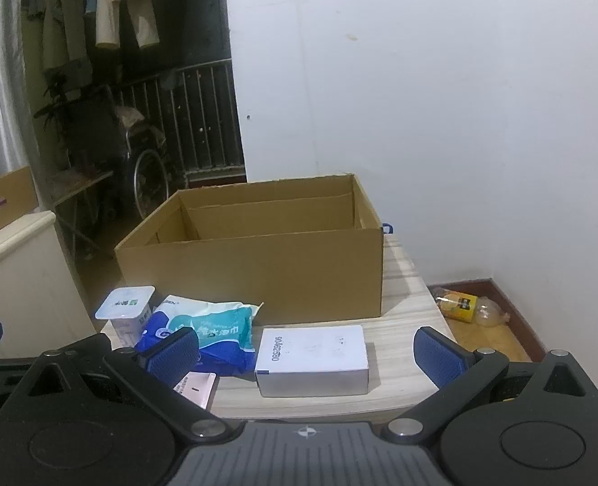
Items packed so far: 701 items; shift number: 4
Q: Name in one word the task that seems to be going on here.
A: Packing
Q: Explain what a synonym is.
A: A synonym is a word that means the same or nearly the same as another word.
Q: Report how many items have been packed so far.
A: 701 items
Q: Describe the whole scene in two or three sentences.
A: An open cardboard box sits on a light wood-patterned table, with a white box, a blue and white soft packet and a small white container in front of it. Black gripper fingers with blue pads reach in from the bottom of the view. Behind the table are a white wall, a wheelchair near a dark railing and a bottle with a yellow label lying low on the right.
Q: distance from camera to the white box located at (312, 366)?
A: 11.0 inches
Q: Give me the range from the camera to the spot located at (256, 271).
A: 14.9 inches
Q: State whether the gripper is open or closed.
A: It is open.
